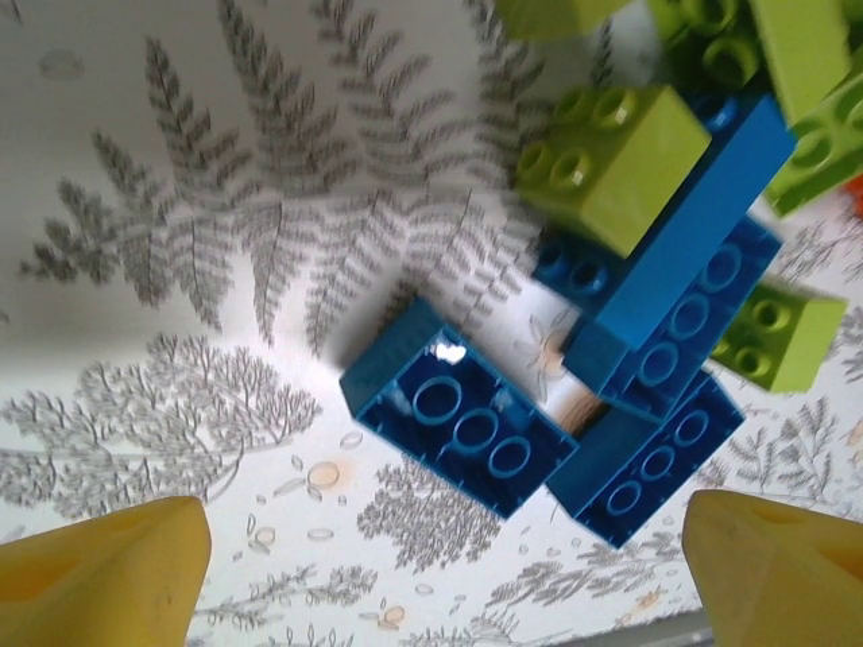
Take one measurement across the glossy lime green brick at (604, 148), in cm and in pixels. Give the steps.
Real span ≈ 3.6 cm
Endpoints: (554, 112), (670, 197)
Span in pixels = √((670 − 554)² + (197 − 112)²) = 144 px
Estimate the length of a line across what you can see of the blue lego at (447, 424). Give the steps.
Real span ≈ 3.0 cm
Endpoints: (416, 459), (497, 372)
Span in pixels = √((497 − 416)² + (459 − 372)²) = 119 px
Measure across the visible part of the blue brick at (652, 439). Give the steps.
Real span ≈ 6.3 cm
Endpoints: (574, 518), (714, 378)
Span in pixels = √((714 − 574)² + (518 − 378)²) = 198 px
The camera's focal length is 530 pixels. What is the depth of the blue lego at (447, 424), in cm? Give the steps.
Distance from the camera = focal length × real span ÷ span in pixels = 530 × 3.0 ÷ 119 = 13.4 cm
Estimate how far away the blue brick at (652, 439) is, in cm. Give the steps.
Distance from the camera = focal length × real span ÷ span in pixels = 530 × 6.3 ÷ 198 = 16.9 cm
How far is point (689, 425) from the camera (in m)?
0.174
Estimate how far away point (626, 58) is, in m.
0.136
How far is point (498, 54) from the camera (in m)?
0.125
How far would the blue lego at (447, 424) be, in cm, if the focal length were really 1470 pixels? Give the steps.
Distance from the camera = focal length × real span ÷ span in pixels = 1470 × 3.0 ÷ 119 = 37.1 cm
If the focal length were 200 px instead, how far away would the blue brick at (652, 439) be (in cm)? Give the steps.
Distance from the camera = focal length × real span ÷ span in pixels = 200 × 6.3 ÷ 198 = 6.4 cm
